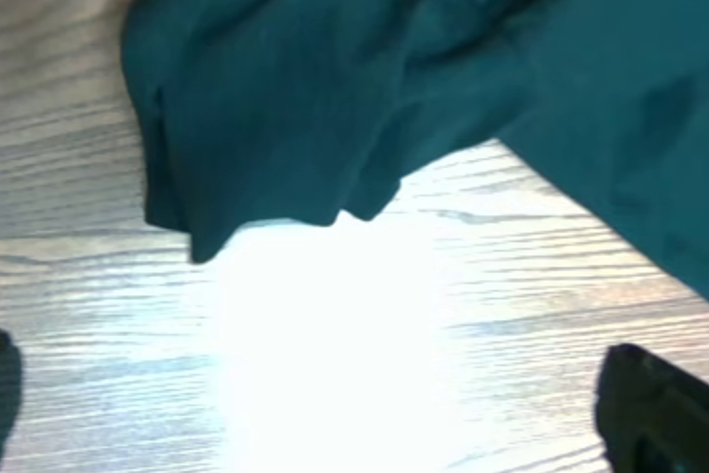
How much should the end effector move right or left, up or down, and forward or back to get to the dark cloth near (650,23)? right 14.9 centimeters; up 0.1 centimeters; forward 19.7 centimeters
